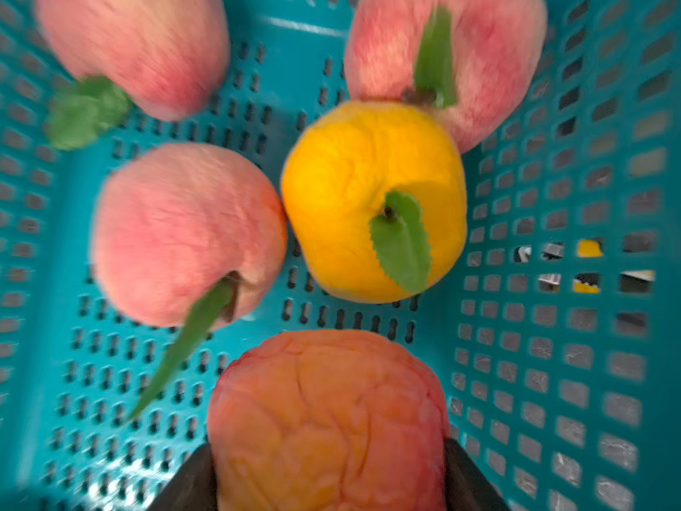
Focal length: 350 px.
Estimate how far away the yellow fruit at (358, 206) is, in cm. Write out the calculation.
Physical span: about 6.7 cm
Edges: (294, 232), (462, 166)
Span in the image = sqrt((462 - 294)^2 + (232 - 166)^2) = 180 px
Distance = focal length * physical span / span in the image = 350 * 6.7 / 180 = 13.0 cm
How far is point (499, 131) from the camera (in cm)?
16.2
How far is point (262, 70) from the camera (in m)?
0.18
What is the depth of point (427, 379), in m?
0.09
